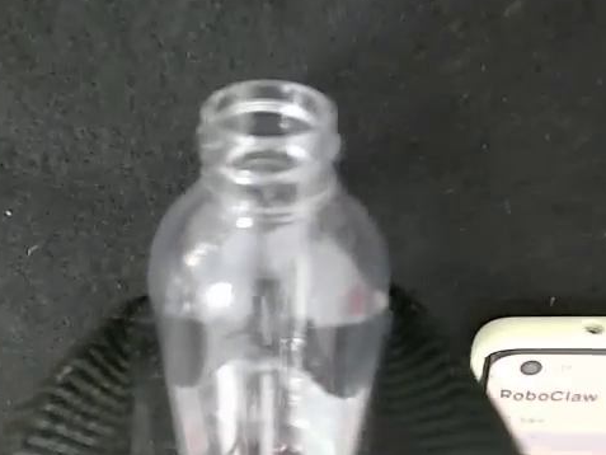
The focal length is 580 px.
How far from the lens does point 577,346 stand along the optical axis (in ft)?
0.48

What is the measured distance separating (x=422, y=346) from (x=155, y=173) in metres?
0.07

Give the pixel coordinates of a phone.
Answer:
(578, 413)

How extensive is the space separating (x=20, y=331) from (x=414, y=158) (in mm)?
119

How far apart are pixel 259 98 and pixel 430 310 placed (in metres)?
0.07

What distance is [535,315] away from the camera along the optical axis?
0.15 metres

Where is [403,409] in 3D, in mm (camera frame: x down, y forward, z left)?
(30, 96, -16)

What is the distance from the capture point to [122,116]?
12.5cm

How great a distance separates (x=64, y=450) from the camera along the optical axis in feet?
0.27

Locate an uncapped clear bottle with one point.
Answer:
(267, 299)

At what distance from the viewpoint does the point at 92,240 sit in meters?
0.14

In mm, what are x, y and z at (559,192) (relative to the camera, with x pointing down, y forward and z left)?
(-7, 129, -55)

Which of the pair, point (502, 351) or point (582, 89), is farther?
point (502, 351)

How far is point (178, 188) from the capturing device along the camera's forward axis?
0.13 meters

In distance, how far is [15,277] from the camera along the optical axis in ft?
0.49

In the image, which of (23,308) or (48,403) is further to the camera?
(23,308)

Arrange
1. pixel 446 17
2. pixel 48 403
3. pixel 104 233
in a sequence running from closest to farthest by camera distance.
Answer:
pixel 48 403
pixel 446 17
pixel 104 233

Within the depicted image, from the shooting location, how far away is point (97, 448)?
0.282 feet

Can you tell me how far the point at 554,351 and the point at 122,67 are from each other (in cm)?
12.1
